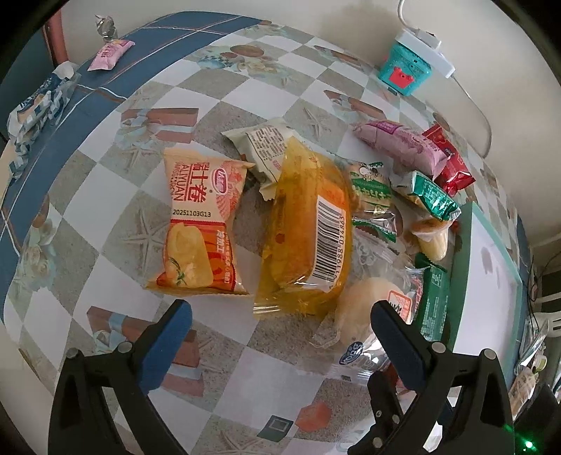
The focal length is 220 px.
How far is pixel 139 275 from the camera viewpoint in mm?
121

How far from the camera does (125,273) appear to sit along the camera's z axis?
0.119 m

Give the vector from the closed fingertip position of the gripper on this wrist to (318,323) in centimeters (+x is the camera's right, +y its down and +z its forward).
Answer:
(2.7, 2.3, 0.9)

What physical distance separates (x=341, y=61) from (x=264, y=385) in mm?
437

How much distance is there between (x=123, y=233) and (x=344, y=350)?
163 millimetres

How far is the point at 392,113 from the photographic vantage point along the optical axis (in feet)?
0.775

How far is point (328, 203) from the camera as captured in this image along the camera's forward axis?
0.114 metres

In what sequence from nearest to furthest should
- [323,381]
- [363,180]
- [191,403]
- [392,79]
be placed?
[191,403], [323,381], [363,180], [392,79]

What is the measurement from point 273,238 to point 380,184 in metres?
0.109

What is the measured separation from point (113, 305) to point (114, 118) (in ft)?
0.603

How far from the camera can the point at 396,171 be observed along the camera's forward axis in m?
0.191

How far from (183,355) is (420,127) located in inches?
15.79

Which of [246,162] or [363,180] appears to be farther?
[363,180]

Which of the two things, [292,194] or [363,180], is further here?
[363,180]

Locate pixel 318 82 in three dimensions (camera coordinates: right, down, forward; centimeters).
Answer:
(4.9, -20.2, 21.7)

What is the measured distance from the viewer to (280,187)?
0.120 m

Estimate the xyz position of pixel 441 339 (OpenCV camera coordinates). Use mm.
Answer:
(154, 93, 145)

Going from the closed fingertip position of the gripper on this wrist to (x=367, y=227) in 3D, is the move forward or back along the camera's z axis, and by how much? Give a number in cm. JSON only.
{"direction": "forward", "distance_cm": 1.9}

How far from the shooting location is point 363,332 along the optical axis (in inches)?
4.17

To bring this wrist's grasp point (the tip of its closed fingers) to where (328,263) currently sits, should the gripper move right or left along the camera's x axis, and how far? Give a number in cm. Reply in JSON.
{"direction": "right", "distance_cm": 2.4}

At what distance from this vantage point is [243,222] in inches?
5.80

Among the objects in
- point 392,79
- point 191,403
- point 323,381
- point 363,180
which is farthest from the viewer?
point 392,79

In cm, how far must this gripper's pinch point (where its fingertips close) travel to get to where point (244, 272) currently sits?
2.8

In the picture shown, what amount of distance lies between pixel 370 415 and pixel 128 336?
0.648 feet

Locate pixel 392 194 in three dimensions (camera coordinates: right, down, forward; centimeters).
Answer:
(11.0, -4.5, 18.8)

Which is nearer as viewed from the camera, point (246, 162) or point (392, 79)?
point (246, 162)

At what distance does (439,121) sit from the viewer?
0.281 metres
